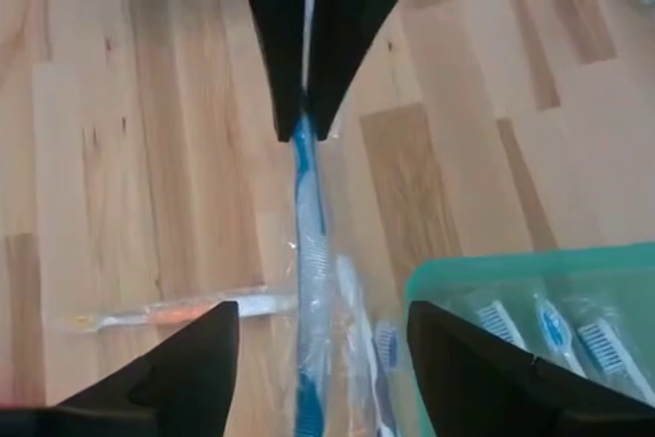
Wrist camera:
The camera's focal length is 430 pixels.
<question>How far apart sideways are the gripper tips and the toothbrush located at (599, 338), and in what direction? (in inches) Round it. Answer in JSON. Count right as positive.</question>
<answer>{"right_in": 7}</answer>
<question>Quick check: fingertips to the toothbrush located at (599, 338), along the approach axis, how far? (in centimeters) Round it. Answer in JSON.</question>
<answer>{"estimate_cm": 12}</answer>
